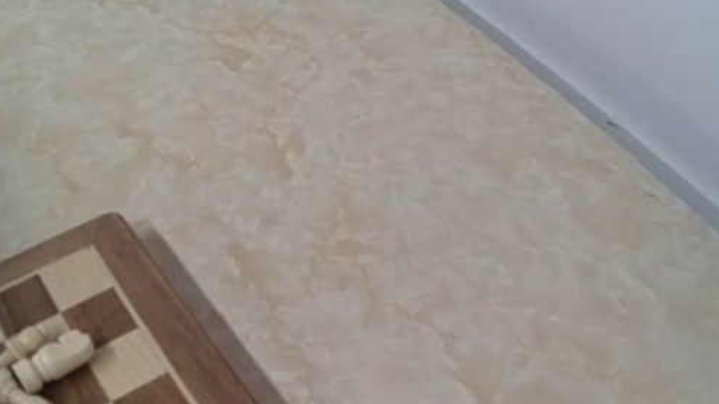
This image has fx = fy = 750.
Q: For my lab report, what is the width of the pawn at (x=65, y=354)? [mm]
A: It's about 17 millimetres across.
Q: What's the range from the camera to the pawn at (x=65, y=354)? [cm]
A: About 32.9 centimetres.
